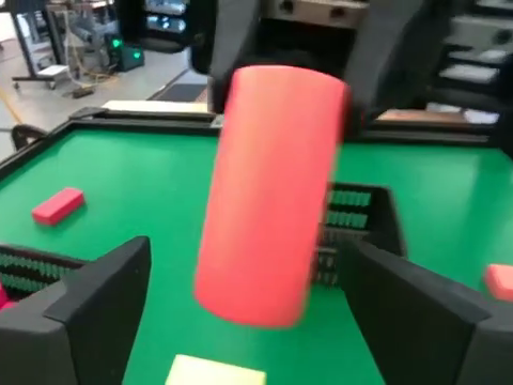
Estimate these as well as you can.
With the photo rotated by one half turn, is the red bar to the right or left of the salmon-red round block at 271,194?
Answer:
Right.
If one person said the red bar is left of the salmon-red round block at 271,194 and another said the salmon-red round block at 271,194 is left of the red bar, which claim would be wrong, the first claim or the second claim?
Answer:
The second claim.
